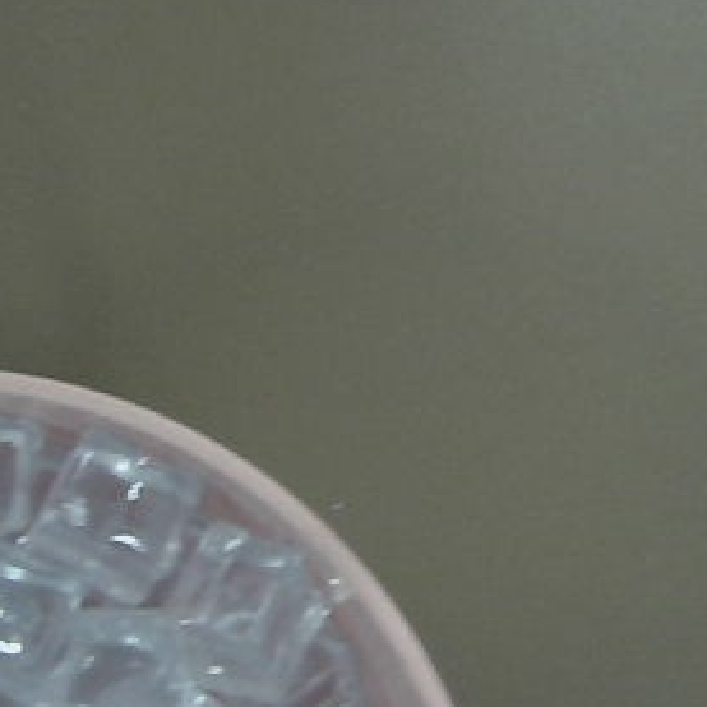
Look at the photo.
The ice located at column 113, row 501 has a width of 2.6 cm.
